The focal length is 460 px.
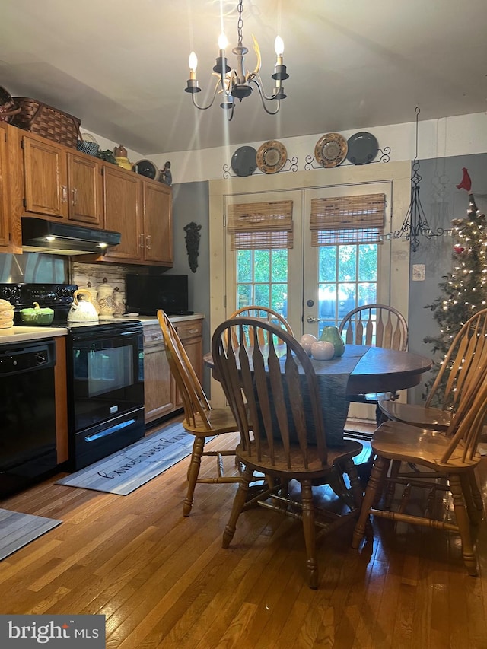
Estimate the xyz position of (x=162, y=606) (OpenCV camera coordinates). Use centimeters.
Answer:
(-29, 102, 167)

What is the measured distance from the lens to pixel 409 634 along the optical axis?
5.02 feet

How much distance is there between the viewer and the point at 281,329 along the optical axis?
1645 mm

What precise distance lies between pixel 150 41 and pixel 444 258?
2699 mm

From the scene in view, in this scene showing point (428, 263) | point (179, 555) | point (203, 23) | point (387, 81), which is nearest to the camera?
point (179, 555)

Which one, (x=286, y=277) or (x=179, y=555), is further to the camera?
(x=286, y=277)

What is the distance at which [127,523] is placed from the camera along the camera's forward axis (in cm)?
229

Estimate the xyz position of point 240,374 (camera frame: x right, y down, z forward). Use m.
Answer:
(-0.02, 0.23, 2.10)

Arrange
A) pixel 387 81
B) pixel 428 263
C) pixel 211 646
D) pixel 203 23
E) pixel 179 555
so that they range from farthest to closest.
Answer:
pixel 428 263 → pixel 387 81 → pixel 203 23 → pixel 179 555 → pixel 211 646

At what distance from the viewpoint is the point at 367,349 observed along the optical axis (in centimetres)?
272

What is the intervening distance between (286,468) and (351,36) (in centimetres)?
234

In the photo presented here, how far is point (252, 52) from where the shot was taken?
9.22ft

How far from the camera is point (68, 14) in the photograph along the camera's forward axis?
234 centimetres

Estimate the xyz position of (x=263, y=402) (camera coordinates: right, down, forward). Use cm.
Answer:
(8, 30, 176)

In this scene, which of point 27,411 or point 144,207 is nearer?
point 27,411

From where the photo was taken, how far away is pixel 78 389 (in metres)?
2.99

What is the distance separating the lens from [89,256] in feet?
12.5

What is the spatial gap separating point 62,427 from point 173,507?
37.3 inches

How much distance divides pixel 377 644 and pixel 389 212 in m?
3.28

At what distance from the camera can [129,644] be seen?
1489 mm

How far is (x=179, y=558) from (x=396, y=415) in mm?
1353

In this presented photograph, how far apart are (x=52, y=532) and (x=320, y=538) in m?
1.26
